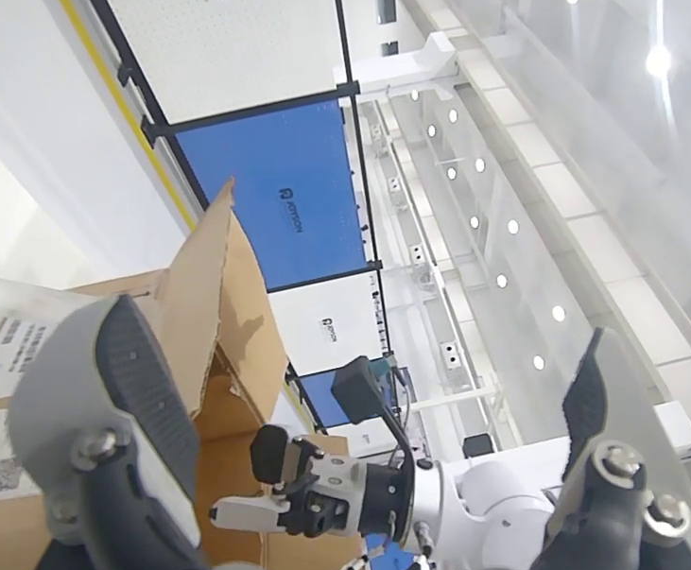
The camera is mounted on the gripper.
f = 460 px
depth of the point at x=77, y=77 (m) = 1.99
Euclidean the point at x=133, y=231–the point at x=228, y=111 (m) = 0.85
distance camera to the point at x=19, y=538 (m) = 0.28
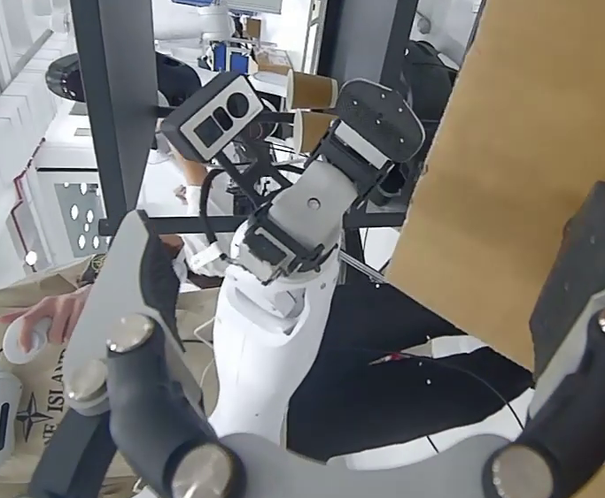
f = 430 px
depth of the point at x=456, y=351 (m) = 0.98
Euclidean the point at x=38, y=242–the point at x=7, y=333 (m) = 4.91
distance camera to the point at x=76, y=435 (m) = 0.09
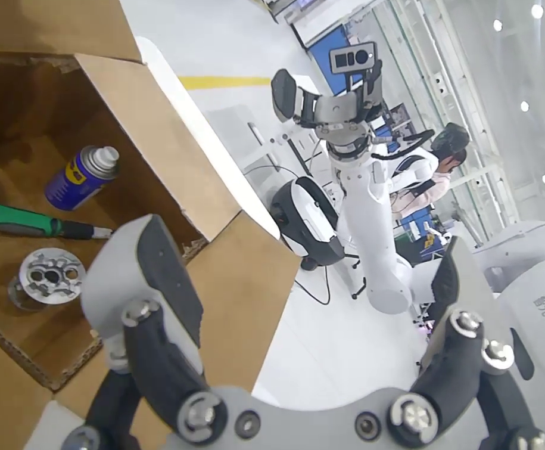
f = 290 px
depth of the point at x=206, y=106 (m) = 2.12
Euclidean the point at x=475, y=155–the point at x=206, y=106 (m) = 5.99
distance camera to the point at x=272, y=174 (m) = 2.51
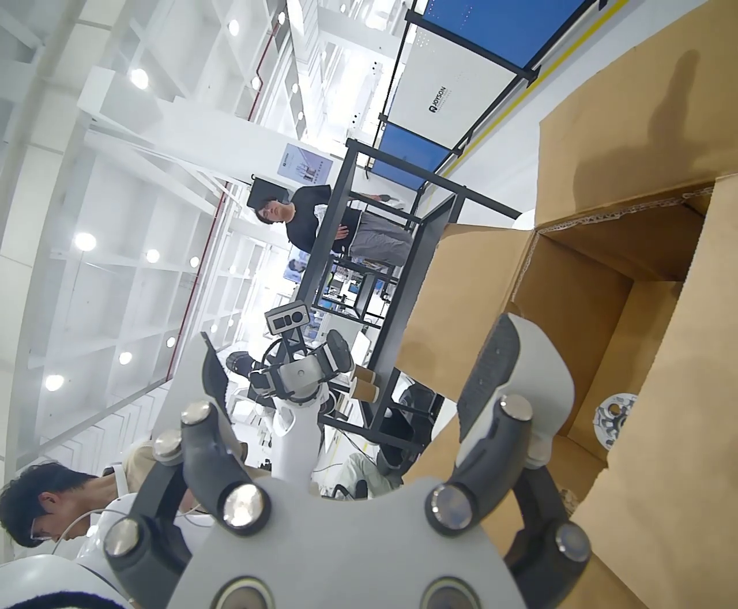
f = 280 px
depth of the point at x=75, y=297 (m) = 3.37
Euclidean the point at x=549, y=374–the point at x=256, y=305 (m) = 5.94
distance camera to the point at x=501, y=432 (m) = 0.07
